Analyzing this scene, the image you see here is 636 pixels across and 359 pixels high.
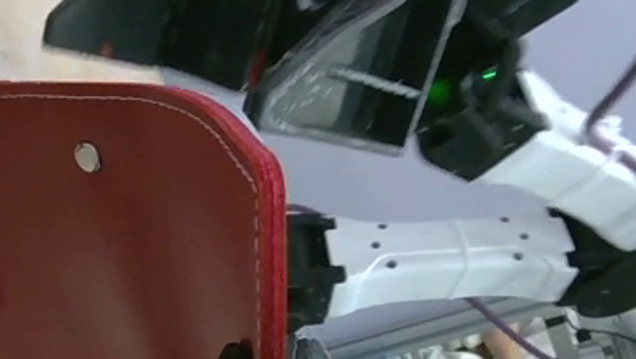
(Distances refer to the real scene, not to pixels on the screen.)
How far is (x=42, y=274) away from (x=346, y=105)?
134 mm

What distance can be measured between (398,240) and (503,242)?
0.08 meters

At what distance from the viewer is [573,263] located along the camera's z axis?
59.0 centimetres

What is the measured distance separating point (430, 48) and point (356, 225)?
31.4 centimetres

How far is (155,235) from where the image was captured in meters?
0.16

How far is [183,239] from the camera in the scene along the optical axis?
157mm

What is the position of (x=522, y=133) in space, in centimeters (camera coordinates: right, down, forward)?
(11.6, -2.5, 44.2)

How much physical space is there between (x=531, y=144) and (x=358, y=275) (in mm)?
167

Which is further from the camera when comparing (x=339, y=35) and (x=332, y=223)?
(x=332, y=223)

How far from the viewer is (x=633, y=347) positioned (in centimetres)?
106.3

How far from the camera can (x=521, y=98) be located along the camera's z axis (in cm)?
45.4

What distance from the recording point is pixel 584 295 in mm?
593

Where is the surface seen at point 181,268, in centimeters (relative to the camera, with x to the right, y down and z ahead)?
(-3.0, 1.9, 16.2)

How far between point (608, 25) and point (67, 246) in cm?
73.5

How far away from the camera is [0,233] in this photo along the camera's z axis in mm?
179

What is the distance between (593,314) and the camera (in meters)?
0.60

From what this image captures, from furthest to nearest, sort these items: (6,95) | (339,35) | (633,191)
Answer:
(633,191), (339,35), (6,95)

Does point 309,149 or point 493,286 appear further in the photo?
point 309,149

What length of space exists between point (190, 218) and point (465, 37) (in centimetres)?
28.1

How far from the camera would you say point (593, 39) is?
0.80m

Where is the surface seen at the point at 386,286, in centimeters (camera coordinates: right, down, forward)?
(5.1, 8.2, 57.5)

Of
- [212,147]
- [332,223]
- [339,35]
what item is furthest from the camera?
[332,223]
